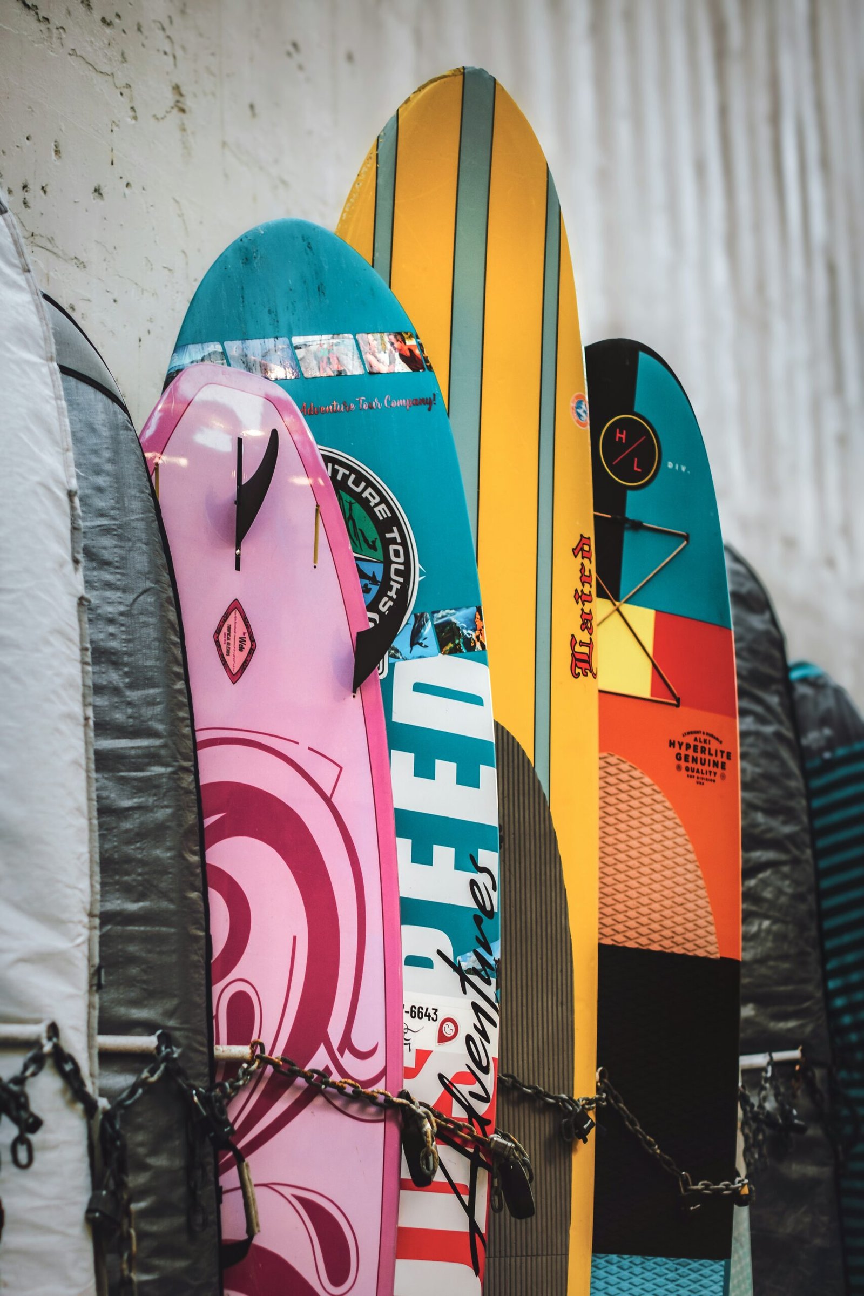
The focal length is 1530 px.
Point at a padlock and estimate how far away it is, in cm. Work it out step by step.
Location: (414, 1146)
Endpoints: (403, 1090), (423, 1187)
Size in the image = √((423 - 403)² + (1187 - 1090)²) = 99 px
Actual size ≈ 13.0 cm
Depth = focal length × actual size / size in the image = 1530 × 13.0 / 99 = 200.9 cm
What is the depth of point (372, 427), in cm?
233.8
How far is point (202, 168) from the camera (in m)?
2.942
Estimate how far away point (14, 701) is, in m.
1.764
